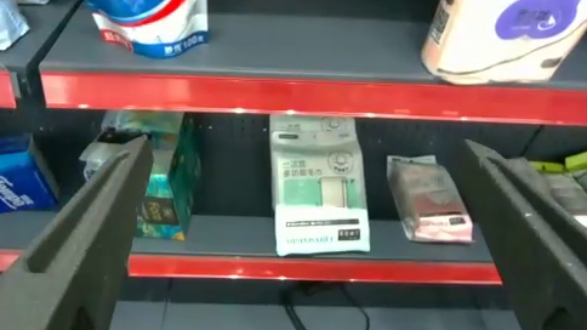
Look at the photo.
Input: Point 261,189 closer than point 364,60?
Output: No
Input: Which has the larger depth value, point 118,87 or point 161,226?
Output: point 161,226
Input: How far away does point 58,43 sit from the point where this was shot, in cm? No need to be exact. Leave out the unit.
Output: 44
Input: how far is it point 261,189 to point 545,57
Give it in cm. No need to be exact. Leave out the unit.
Output: 52
Input: Less than 100 cm from the camera: is that where point 545,57 is?
Output: Yes
Input: Work out how far point 383,80 is from the camera's viewpoint. Give it in cm. No need to be exact. Leave out the unit.
Output: 44
